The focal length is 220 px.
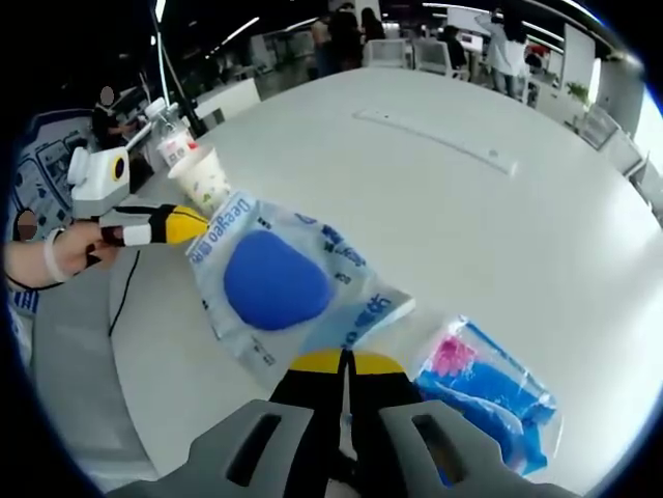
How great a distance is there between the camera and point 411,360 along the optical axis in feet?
0.416

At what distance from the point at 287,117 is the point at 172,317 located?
0.447 metres

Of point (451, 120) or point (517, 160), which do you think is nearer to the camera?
point (517, 160)

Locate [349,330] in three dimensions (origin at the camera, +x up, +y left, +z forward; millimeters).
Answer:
(-52, -5, 141)

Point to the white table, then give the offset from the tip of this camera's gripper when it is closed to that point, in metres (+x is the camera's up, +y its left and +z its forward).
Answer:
[466, 208], offset (0.102, -0.117, 0.070)

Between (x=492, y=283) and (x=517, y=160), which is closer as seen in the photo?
(x=492, y=283)

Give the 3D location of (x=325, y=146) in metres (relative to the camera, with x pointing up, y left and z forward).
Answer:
(0.158, 0.025, 0.300)

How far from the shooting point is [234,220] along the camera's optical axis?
0.706 ft

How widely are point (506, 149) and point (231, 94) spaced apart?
2065 millimetres

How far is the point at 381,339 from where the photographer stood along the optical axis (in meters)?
0.140

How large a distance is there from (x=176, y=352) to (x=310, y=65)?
480.5cm

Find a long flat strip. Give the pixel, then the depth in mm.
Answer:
(435,134), 289 mm

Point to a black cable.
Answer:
(122, 296)

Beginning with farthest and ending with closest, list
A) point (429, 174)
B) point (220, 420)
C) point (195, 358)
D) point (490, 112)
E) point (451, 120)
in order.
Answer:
1. point (490, 112)
2. point (451, 120)
3. point (429, 174)
4. point (195, 358)
5. point (220, 420)

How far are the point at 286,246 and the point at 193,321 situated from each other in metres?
0.122

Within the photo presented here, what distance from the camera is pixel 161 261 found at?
8.88 inches

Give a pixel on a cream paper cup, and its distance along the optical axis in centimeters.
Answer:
(204, 177), 20.0 centimeters

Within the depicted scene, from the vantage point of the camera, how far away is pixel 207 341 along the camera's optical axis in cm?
15.8

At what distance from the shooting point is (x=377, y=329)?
0.462ft

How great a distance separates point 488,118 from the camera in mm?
326

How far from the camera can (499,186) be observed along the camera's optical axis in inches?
8.28
